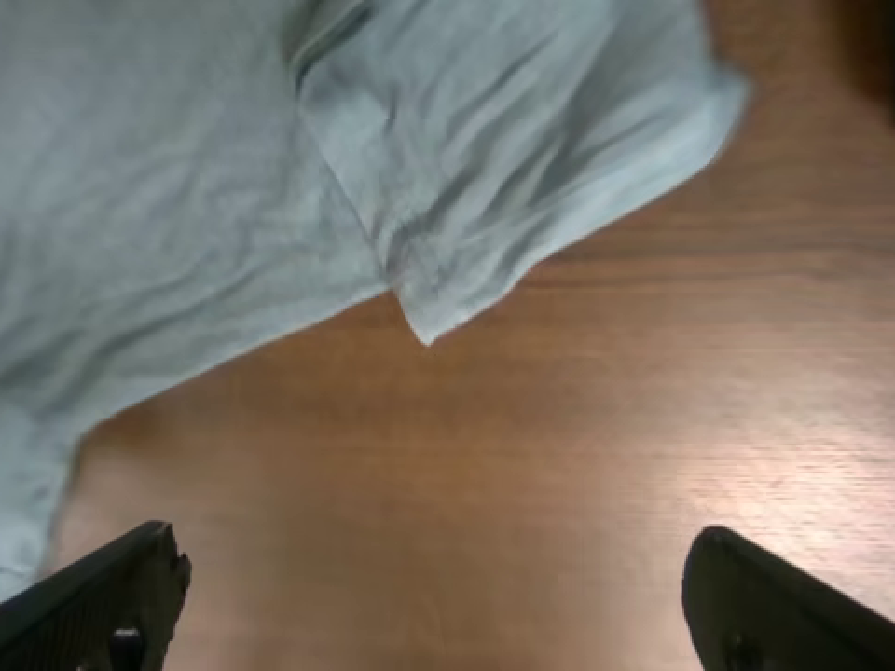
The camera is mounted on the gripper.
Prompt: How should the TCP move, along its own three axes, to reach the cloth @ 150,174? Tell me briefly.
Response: It's 113 mm left, 30 mm up and 170 mm forward.

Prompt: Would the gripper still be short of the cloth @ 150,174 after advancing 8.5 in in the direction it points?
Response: no

